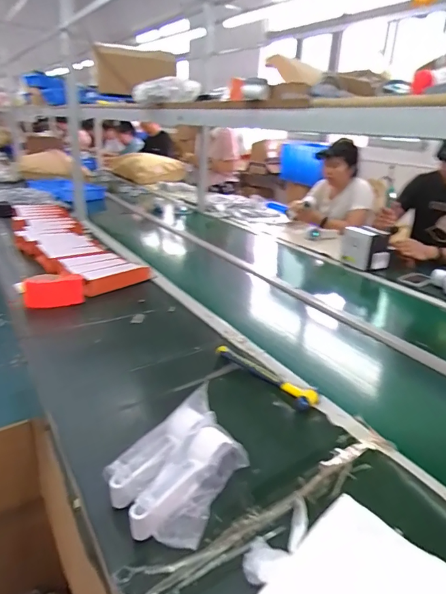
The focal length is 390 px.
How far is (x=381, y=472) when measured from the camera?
1.919 feet

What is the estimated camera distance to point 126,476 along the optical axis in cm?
54.3

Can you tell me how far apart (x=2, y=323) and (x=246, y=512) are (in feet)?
7.87

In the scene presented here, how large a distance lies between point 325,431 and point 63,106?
1925mm

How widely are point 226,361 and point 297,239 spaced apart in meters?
1.17

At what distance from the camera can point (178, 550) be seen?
19.66 inches

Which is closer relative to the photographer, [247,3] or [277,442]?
[277,442]

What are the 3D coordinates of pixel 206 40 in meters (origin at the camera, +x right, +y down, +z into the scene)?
(-0.097, -1.456, 2.103)

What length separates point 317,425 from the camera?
27.48 inches

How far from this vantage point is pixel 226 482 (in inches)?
22.71

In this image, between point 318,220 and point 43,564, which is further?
point 318,220

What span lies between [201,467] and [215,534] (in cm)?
7.8

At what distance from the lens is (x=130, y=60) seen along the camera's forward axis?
60.50 inches

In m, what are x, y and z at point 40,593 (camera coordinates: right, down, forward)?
(-0.404, 0.656, 0.968)

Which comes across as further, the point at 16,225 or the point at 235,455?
the point at 16,225

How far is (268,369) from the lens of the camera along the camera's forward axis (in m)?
0.84

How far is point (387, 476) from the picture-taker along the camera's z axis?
58.0 cm

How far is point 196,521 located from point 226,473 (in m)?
0.08

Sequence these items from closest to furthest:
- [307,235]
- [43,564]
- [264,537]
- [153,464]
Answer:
1. [264,537]
2. [153,464]
3. [43,564]
4. [307,235]

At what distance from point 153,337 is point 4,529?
0.50m

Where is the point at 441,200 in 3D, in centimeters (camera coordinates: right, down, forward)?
(96.2, -42.4, 163.5)

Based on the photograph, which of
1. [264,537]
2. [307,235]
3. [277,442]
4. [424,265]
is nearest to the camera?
[264,537]

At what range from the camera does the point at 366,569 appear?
1.441 feet
